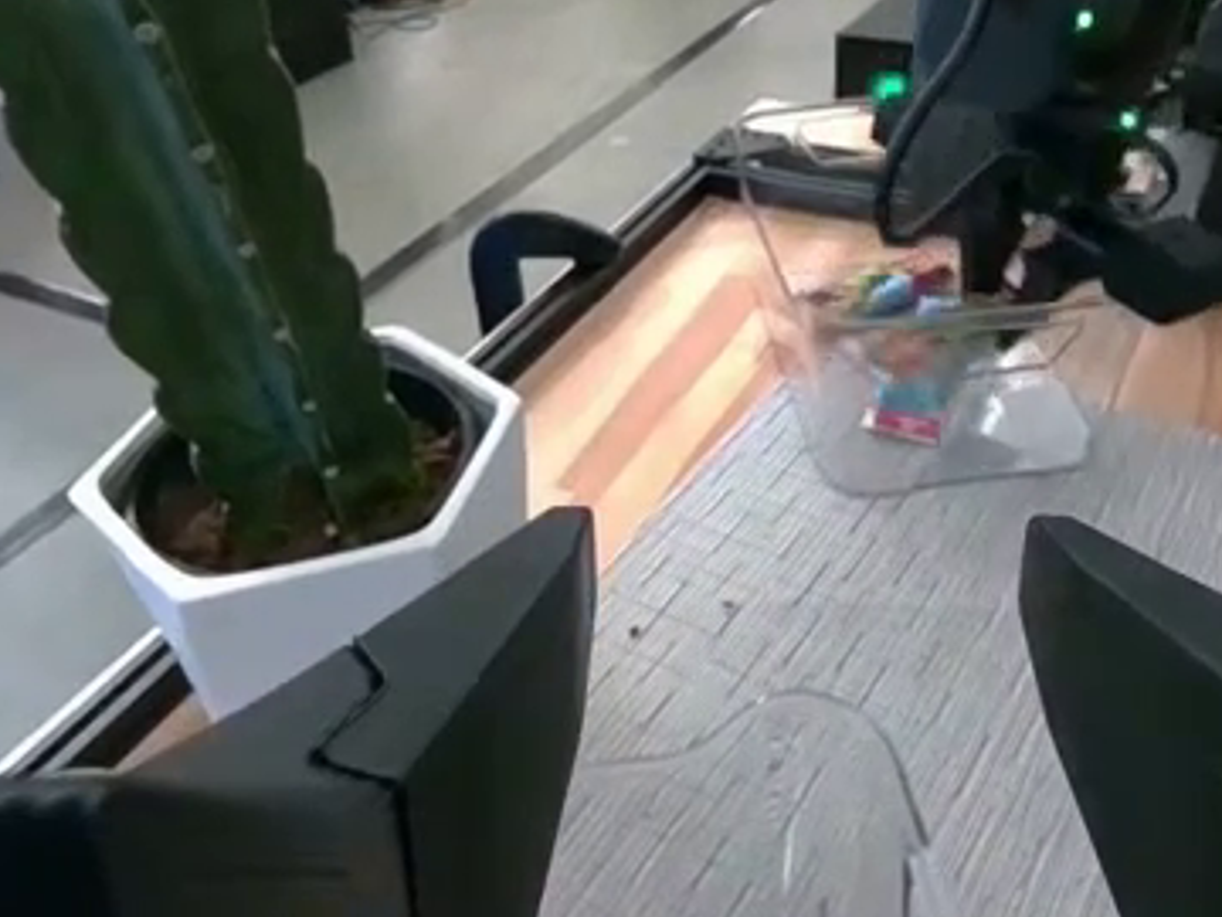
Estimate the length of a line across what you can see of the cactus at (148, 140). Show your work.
Actual span: about 6.6 cm
Edges: (48, 192), (283, 70)
Span in pixels = sqrt((283 - 48)^2 + (192 - 70)^2) = 265 px
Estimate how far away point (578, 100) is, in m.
3.35
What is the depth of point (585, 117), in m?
3.24
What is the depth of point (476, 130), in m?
3.20
